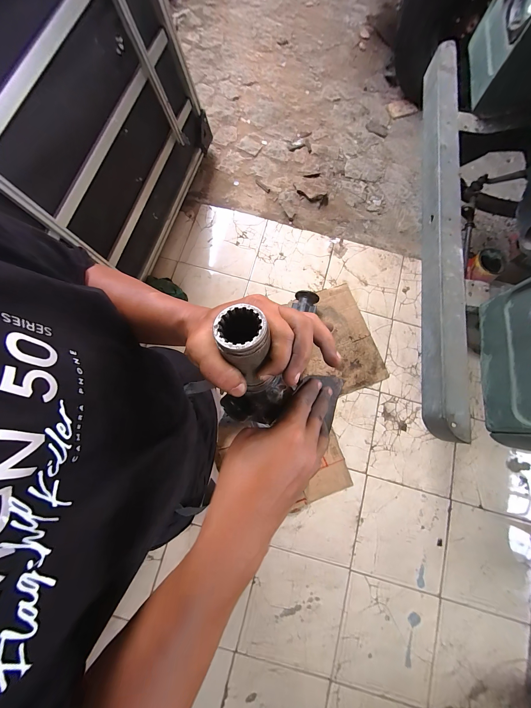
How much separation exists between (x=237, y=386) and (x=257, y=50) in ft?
8.758

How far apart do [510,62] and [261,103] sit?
1.407 m

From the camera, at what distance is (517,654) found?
1.043 meters

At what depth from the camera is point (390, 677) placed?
1.037 m

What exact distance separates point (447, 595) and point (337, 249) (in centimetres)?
169.9

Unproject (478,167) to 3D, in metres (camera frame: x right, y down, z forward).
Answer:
(1.342, -1.177, 1.640)

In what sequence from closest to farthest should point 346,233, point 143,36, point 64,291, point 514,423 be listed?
point 64,291 → point 514,423 → point 143,36 → point 346,233

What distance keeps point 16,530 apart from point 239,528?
0.423 ft

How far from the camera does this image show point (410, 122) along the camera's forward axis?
1.664 metres

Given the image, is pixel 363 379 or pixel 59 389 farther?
pixel 363 379

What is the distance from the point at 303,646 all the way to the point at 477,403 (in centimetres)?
132.8

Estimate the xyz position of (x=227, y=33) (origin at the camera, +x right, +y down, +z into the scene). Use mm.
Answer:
(-258, -2203, 1786)

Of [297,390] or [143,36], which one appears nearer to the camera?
[297,390]

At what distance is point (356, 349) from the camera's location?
53.74 inches

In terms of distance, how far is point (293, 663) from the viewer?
1.055 m

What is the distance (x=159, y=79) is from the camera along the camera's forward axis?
3.619 feet

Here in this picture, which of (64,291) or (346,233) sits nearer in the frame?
(64,291)

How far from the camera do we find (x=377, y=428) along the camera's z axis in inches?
50.48

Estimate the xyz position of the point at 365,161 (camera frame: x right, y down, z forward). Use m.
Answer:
(0.639, -1.223, 1.656)

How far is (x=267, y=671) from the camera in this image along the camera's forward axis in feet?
3.458

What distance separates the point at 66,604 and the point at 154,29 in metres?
1.678

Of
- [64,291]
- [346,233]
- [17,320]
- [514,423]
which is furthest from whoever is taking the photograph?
[346,233]

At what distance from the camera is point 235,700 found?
1.040 metres
